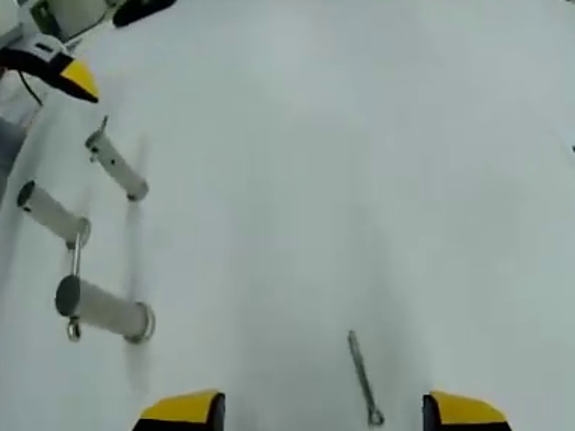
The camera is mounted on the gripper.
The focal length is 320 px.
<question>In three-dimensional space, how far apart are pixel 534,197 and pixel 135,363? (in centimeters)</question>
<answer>28.0 cm</answer>
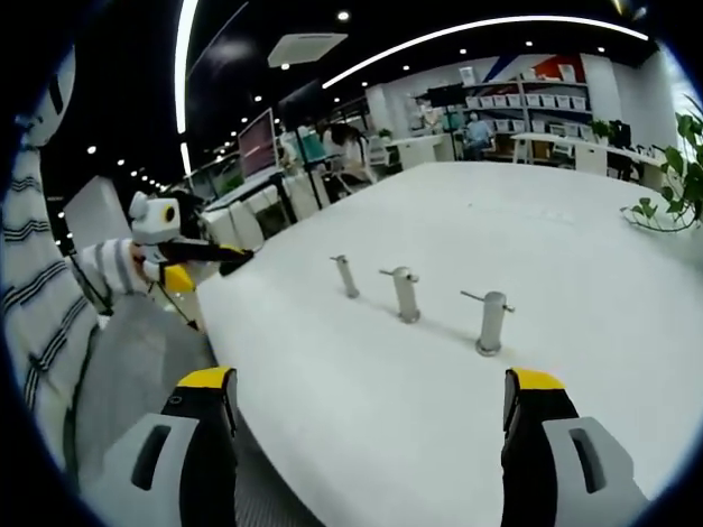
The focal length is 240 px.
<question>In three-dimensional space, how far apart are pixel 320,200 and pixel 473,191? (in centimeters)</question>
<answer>193.6 cm</answer>
